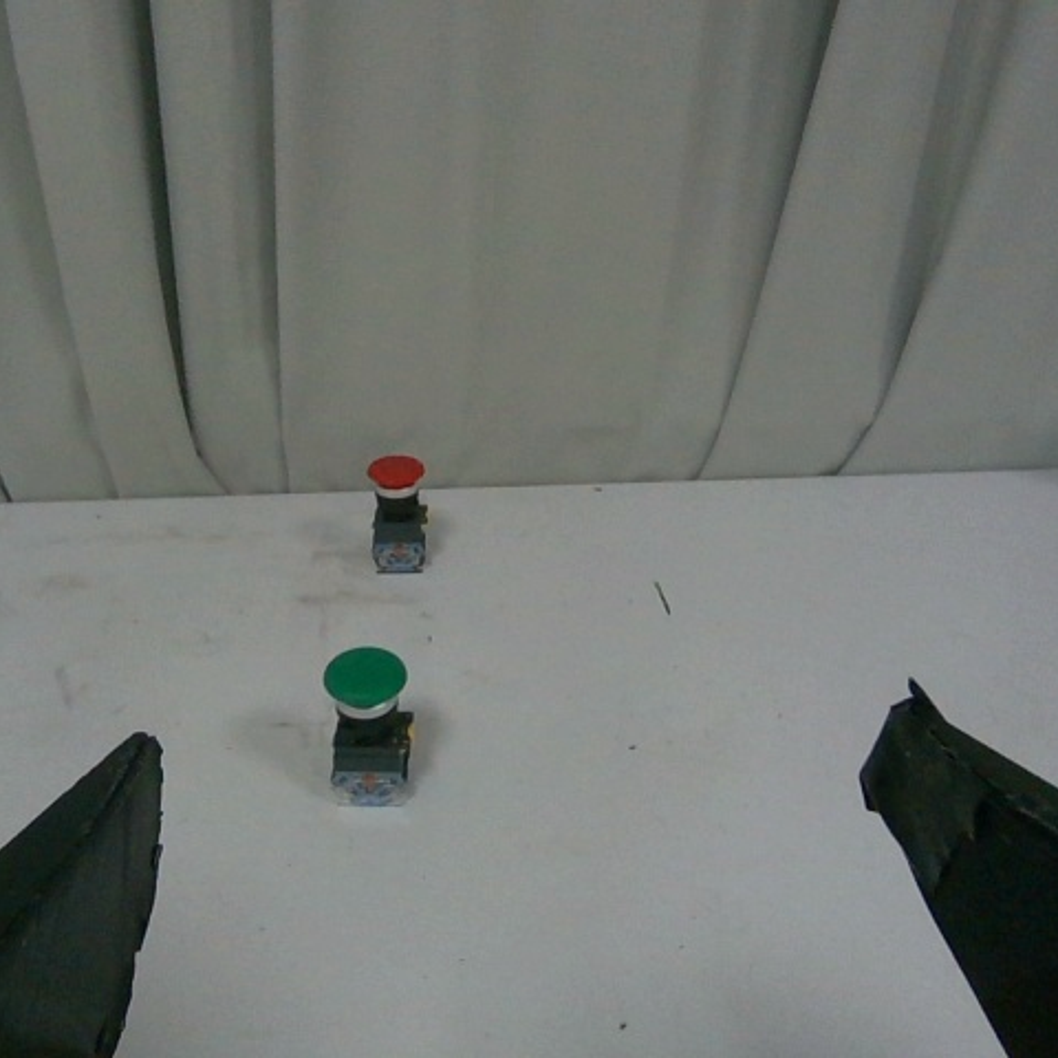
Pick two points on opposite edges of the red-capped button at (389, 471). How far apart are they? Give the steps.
True size ≈ 3.6 cm
Opposite edges: (369, 471), (424, 471)
Apparent size = 424 − 369 = 55 px
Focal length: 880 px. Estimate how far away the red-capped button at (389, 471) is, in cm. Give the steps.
Depth = focal length × true size / apparent size = 880 × 3.6 / 55 = 57.6 cm
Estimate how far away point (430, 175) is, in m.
0.556
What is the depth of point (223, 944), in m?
0.370
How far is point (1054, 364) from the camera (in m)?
0.662
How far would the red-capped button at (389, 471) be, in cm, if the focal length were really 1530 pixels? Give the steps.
Depth = focal length × true size / apparent size = 1530 × 3.6 / 55 = 100.1 cm
